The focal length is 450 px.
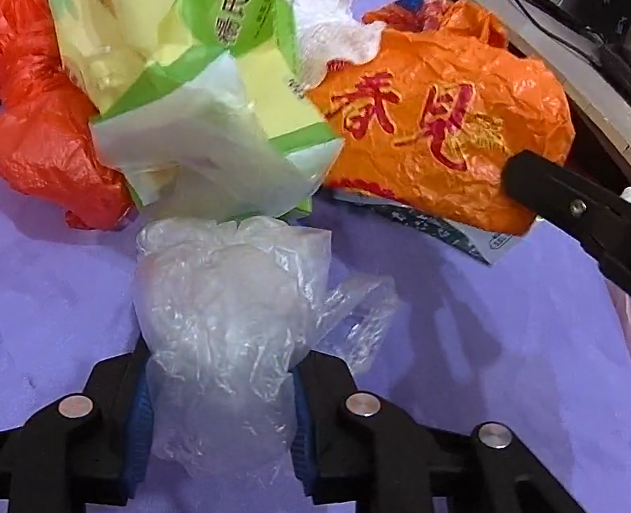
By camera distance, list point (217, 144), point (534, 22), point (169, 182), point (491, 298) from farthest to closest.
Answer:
1. point (534, 22)
2. point (491, 298)
3. point (169, 182)
4. point (217, 144)

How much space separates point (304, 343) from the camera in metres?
0.10

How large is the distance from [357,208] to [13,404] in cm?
18.8

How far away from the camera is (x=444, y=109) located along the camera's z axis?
162 mm

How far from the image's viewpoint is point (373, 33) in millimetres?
195

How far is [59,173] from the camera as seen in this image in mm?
135

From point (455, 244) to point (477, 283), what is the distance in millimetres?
26

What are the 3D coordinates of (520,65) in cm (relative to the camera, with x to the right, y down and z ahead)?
(8.7, -7.3, 15.7)

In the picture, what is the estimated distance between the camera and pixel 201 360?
0.288 feet

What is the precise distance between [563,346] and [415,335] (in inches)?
4.89

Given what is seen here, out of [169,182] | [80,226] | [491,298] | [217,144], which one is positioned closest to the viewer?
[217,144]

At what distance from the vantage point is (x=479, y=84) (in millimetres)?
157

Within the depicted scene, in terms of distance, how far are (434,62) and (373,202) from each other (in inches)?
3.28

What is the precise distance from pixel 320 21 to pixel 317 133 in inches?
5.13

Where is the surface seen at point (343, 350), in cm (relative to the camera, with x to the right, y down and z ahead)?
(1.2, 3.6, 17.2)

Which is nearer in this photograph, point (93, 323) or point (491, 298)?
point (93, 323)

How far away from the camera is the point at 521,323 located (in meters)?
0.25

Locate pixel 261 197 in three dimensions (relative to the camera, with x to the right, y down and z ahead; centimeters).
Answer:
(-1.7, -1.9, 13.9)

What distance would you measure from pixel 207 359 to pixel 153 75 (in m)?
0.07

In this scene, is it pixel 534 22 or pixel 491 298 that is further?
pixel 534 22

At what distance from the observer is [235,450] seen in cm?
10.0

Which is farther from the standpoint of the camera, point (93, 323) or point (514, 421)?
point (514, 421)

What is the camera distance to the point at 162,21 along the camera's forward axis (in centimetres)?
11.6
